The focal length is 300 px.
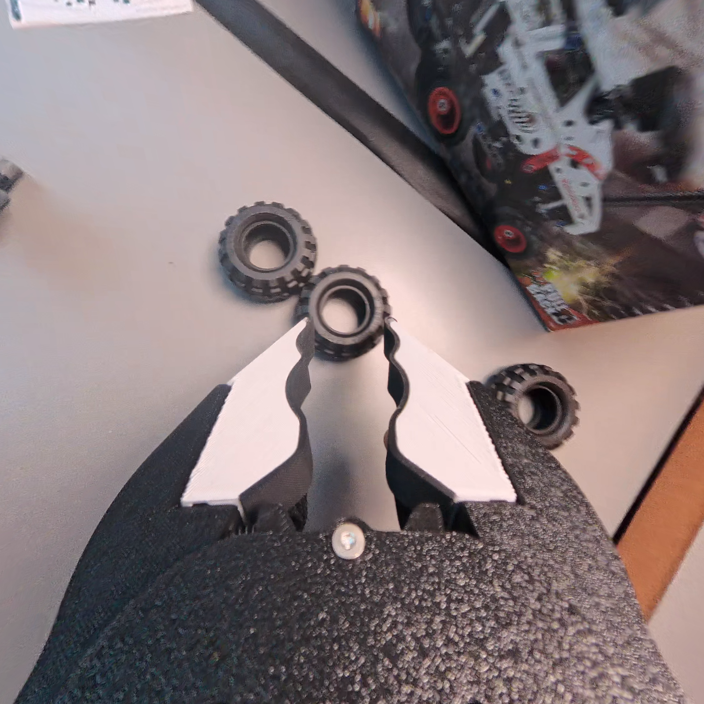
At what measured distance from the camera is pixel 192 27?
19.4cm

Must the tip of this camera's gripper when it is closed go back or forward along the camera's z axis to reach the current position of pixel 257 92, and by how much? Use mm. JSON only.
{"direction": "forward", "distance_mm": 43}

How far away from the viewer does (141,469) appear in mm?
68

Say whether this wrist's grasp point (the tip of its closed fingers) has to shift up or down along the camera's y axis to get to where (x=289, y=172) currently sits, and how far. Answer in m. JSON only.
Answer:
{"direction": "up", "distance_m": 0.104}

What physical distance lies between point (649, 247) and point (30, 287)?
1.045ft

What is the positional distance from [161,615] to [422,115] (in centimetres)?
25.9

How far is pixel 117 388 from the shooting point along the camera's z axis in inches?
6.87

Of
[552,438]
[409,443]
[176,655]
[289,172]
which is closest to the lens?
[176,655]

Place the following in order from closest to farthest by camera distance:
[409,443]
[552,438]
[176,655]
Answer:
[176,655] → [409,443] → [552,438]

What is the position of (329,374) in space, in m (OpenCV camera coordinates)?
(-0.014, 0.014, 0.188)

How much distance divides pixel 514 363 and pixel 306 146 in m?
0.202

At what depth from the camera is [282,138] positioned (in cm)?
19.6

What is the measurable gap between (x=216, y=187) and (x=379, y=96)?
129mm

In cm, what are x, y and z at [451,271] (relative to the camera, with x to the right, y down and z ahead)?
(6.8, -5.5, 20.2)

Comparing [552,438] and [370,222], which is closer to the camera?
[552,438]

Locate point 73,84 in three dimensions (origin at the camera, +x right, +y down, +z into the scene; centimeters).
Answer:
(-17.3, -16.6, 18.3)

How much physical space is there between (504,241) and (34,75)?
1.019ft

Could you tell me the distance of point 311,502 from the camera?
0.181 m

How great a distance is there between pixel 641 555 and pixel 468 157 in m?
0.267

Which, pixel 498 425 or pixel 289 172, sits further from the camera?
pixel 289 172

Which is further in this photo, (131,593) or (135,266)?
(135,266)

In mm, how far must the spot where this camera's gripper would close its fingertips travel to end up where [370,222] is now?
87

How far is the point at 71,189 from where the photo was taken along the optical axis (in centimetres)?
17.9

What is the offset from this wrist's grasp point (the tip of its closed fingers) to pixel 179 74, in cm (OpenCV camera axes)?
(-11.1, -16.5, 3.8)

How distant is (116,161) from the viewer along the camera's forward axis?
18.3 cm

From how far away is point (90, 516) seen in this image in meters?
0.168

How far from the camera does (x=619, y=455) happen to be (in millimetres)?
204
